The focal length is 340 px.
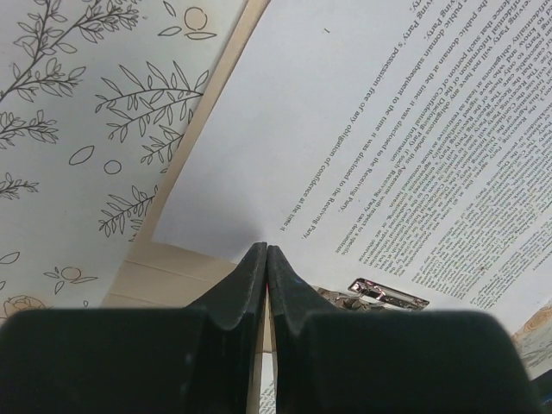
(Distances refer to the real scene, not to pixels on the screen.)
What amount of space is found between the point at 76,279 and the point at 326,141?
0.418 feet

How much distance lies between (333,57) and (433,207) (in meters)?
0.10

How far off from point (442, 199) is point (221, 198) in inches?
4.77

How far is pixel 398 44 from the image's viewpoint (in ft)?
0.44

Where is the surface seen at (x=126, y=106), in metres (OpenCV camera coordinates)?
(-0.051, -0.037, 0.121)

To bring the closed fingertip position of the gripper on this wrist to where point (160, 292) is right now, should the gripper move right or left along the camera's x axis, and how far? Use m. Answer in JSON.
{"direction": "left", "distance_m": 0.052}

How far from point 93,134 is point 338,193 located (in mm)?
107

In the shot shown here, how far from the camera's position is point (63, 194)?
13.0 cm

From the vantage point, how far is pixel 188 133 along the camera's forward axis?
0.13 metres

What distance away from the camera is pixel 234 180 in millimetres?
147

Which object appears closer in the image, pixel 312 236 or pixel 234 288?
pixel 234 288

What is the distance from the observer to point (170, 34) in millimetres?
113

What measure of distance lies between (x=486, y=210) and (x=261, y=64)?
161mm

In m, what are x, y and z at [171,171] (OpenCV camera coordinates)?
(-0.040, -0.016, 0.137)

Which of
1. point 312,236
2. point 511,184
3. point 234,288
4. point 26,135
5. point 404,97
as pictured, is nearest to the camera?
point 234,288

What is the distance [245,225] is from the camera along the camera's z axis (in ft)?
0.52

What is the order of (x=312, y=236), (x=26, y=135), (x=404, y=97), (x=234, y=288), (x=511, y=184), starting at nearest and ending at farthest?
(x=234, y=288), (x=26, y=135), (x=404, y=97), (x=312, y=236), (x=511, y=184)

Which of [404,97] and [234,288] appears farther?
[404,97]

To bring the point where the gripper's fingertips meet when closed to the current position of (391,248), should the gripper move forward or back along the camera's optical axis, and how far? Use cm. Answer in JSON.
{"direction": "forward", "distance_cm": 4.2}

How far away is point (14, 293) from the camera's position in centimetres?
14.6

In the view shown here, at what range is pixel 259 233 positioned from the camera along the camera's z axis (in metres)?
0.16

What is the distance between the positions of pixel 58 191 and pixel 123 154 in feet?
0.10

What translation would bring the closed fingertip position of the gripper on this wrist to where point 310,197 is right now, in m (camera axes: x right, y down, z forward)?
(0.021, -0.024, 0.011)

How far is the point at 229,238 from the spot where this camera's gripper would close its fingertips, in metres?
0.02

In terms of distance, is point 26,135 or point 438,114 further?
point 438,114

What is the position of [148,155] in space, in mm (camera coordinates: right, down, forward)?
(-47, -21, 132)

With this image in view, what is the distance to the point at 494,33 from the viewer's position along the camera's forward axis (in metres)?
0.14
